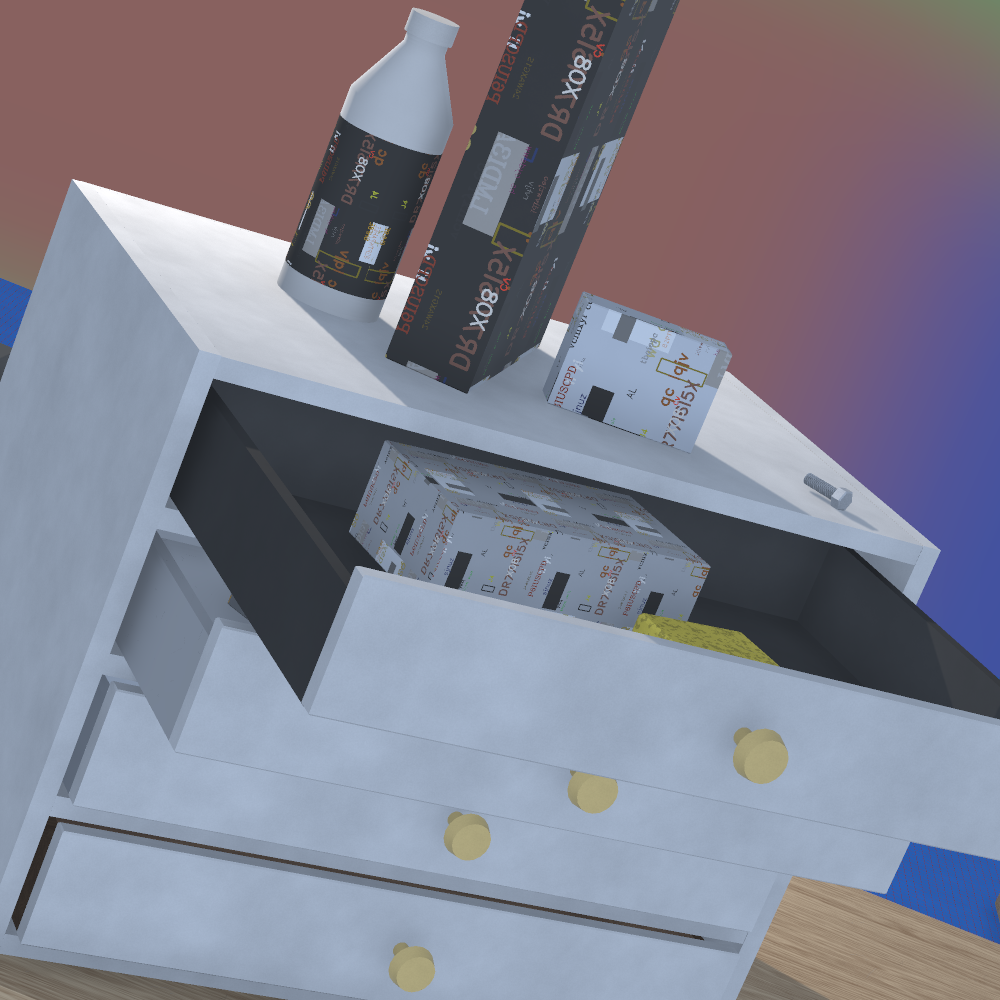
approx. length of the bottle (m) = 0.19
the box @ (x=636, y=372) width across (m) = 0.10
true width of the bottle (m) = 0.06
